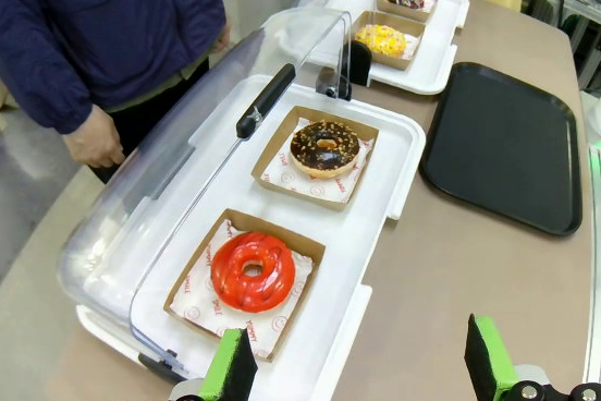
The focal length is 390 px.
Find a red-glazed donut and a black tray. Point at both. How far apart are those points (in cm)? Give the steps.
Red-glazed donut: pixel (247, 293), depth ≈ 39.5 cm
Black tray: pixel (501, 147), depth ≈ 58.9 cm
Gap across the image ≈ 40.7 cm
Depth gap = 58.9 - 39.5 = 19.4 cm
Straight-line distance = sqrt(gap across the image^2 + depth gap^2) = sqrt(40.7^2 + 19.4^2) = 45.1 cm
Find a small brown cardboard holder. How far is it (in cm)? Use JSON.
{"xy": [243, 222], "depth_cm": 45.5}
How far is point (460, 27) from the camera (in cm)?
76.4
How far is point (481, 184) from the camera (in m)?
0.544
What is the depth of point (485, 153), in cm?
57.9
